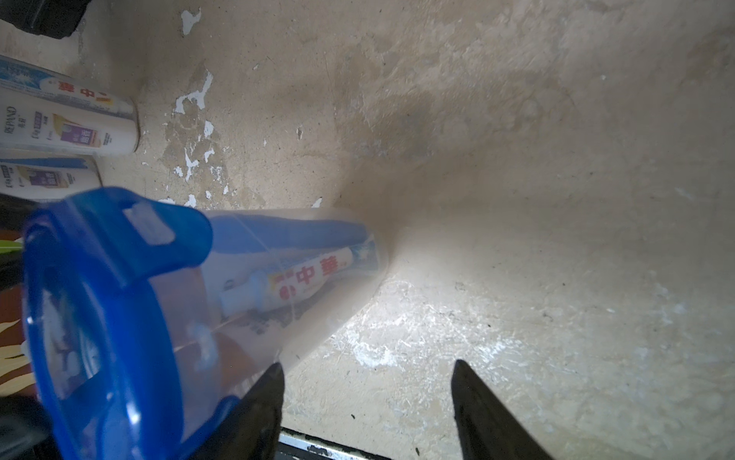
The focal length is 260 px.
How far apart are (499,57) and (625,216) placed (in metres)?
0.104

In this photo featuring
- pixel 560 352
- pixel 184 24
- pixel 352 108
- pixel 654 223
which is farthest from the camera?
pixel 184 24

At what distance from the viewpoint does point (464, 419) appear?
8.4cm

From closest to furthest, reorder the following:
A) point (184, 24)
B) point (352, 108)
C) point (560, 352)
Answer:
1. point (560, 352)
2. point (352, 108)
3. point (184, 24)

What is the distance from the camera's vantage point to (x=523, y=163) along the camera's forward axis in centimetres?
14.9

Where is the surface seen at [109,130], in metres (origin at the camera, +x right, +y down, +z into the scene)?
(-0.274, -0.098, 0.276)

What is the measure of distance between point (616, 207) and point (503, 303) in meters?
0.075

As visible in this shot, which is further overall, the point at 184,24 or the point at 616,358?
the point at 184,24

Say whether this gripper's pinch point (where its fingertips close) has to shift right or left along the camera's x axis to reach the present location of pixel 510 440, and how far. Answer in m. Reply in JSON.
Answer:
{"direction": "right", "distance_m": 0.034}

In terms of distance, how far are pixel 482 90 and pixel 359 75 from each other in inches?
3.30

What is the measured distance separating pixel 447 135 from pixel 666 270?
0.421 feet

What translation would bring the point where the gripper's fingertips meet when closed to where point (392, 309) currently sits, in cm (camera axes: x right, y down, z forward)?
(2.0, 0.5, 9.7)

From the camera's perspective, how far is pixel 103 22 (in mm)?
311

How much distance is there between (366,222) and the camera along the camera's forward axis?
19.4cm

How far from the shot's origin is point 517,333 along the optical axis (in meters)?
0.159

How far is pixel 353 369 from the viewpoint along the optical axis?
212mm

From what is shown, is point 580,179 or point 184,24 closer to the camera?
point 580,179

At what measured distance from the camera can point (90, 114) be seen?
0.859 feet

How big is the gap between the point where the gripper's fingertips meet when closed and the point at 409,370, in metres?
0.112

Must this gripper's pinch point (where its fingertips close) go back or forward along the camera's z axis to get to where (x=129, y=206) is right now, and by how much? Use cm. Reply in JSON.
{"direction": "back", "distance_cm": 2.4}

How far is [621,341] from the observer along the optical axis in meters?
0.139

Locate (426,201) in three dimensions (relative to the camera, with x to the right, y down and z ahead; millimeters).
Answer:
(41, -17, 174)

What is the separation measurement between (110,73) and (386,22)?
0.360m

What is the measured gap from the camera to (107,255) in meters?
0.062

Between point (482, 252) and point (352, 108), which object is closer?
point (482, 252)

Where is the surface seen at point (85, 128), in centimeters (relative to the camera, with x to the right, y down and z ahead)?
(-28.2, -9.4, 25.9)

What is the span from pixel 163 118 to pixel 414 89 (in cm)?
27.8
